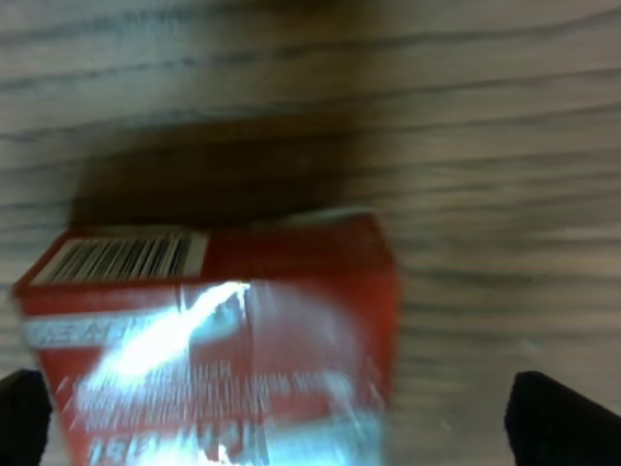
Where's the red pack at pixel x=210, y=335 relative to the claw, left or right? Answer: left
